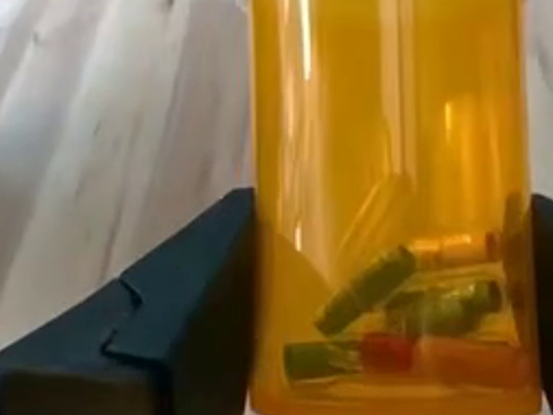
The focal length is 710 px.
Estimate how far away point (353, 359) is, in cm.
8.3
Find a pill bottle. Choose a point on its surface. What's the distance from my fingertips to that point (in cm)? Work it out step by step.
Where the fingertips would meet: pixel (398, 232), depth ~ 11.0 cm
Pill bottle: pixel (392, 149), depth ~ 8.8 cm
Ahead = object depth - fingertip depth = 8.8 - 11.0 = -2.2 cm
Right of the fingertips ~ -0.3 cm
Down from the fingertips ~ -1.4 cm
Total distance = sqrt(ahead**2 + right**2 + down**2) = sqrt((-2.2)**2 + (-0.3)**2 + (-1.4)**2) = 2.6 cm
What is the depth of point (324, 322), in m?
0.085
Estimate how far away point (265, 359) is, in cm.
8.8
